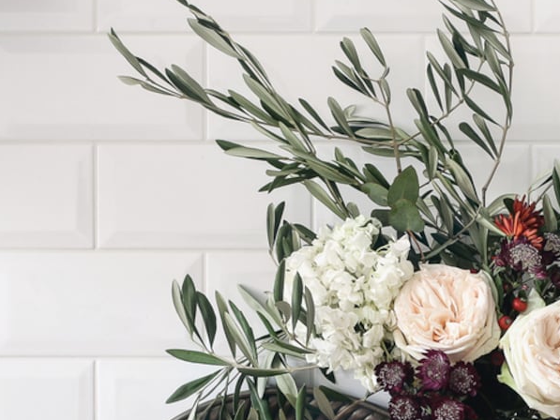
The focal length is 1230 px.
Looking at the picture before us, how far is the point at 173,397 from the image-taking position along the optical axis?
1.22m

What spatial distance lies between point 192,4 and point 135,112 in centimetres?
13

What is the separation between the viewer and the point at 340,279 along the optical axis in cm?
107

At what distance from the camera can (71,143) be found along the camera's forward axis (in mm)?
1336

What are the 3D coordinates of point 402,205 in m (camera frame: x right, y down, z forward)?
(0.11, 0.00, 1.09)

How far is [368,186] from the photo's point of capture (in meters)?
1.16

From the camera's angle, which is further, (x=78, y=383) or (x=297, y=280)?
(x=78, y=383)

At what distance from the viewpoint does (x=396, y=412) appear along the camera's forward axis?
107cm

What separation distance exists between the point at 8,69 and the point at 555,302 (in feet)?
2.09

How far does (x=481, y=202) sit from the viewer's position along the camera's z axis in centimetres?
121

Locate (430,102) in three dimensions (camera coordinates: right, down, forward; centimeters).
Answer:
(16, -11, 129)

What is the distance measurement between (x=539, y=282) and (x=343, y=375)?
11.5 inches

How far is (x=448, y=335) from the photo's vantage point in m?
1.02

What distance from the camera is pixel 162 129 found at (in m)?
1.32

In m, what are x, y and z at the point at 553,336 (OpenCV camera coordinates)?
(0.23, 0.10, 1.00)

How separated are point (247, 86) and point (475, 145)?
242 millimetres

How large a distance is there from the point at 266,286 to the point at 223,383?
0.13 meters

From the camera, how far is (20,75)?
1344 millimetres

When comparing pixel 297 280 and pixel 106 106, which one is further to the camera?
pixel 106 106

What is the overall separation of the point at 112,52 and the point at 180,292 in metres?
0.29
